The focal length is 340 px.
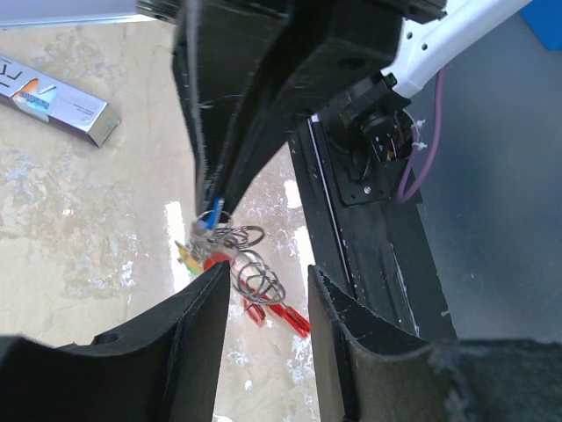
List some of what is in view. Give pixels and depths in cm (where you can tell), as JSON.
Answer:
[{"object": "white-and-blue box", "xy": [61, 100], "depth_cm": 41.3}, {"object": "blue key", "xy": [212, 214], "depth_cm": 16.4}, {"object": "rings", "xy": [255, 275]}, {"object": "yellow key", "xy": [185, 255]}, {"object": "red fob", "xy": [283, 313]}]

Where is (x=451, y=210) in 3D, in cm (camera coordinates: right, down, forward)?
(22.7, -0.4, 46.9)

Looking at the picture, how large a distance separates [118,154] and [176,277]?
18.0cm

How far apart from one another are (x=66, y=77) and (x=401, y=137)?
0.47 m

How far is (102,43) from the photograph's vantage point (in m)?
0.49

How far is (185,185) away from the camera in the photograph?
443 mm

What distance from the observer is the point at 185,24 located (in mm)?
118

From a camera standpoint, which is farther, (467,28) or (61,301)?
(61,301)

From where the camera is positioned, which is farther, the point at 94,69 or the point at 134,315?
the point at 94,69

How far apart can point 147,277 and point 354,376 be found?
1.308ft

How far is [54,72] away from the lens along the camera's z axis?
0.47 metres

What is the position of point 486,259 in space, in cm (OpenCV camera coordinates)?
(26.6, 6.1, 45.4)

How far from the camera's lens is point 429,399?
0.03m

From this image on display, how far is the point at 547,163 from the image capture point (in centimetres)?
50.9

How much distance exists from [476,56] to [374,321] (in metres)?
0.61

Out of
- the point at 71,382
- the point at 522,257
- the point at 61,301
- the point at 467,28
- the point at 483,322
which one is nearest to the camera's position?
the point at 71,382

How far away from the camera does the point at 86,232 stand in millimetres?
412

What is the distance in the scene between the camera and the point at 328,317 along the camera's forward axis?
0.09 m
